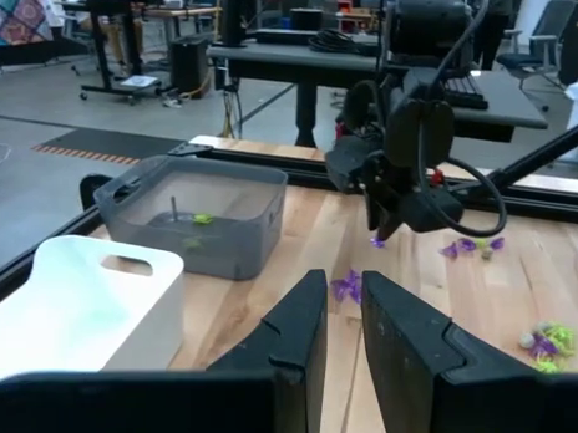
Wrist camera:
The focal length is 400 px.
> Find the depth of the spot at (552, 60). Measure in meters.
4.084 m
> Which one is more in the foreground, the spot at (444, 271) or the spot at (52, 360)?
The spot at (52, 360)
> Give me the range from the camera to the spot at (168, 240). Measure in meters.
0.444 m
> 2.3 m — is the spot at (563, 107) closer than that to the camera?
No
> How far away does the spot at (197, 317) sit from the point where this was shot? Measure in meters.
0.400 m
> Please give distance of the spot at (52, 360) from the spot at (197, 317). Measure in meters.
0.124 m
